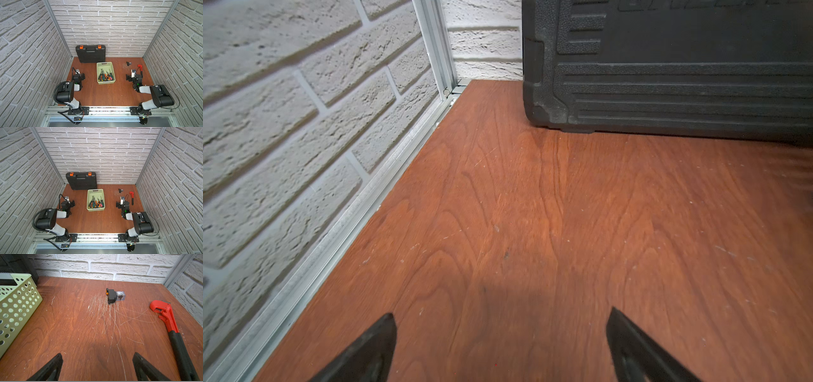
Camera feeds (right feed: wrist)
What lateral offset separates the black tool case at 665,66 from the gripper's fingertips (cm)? The left/right displacement of the black tool case at 665,66 relative to the tool tip is 14.8 centimetres right.
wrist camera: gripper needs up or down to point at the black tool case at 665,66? For the jaws to point directly at the black tool case at 665,66, the camera frame direction is up.
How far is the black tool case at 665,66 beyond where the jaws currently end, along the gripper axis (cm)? The remaining forward travel before the fingers are even with the black tool case at 665,66 is 15.7 centimetres.
